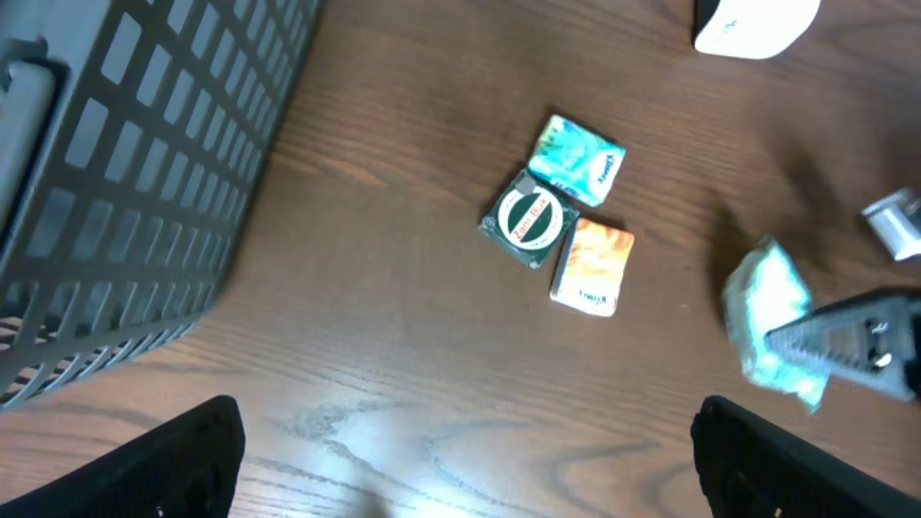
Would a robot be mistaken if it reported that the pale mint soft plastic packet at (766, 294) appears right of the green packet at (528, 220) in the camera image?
no
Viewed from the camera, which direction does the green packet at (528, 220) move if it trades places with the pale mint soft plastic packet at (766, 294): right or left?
right
